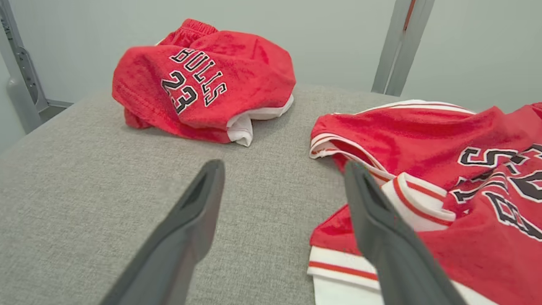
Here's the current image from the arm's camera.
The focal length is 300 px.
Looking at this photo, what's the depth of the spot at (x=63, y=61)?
855 millimeters
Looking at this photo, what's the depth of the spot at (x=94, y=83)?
877 millimeters
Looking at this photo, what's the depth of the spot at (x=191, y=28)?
354 millimeters
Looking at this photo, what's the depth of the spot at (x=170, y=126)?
303 millimeters
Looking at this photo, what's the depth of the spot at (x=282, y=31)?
715 millimeters
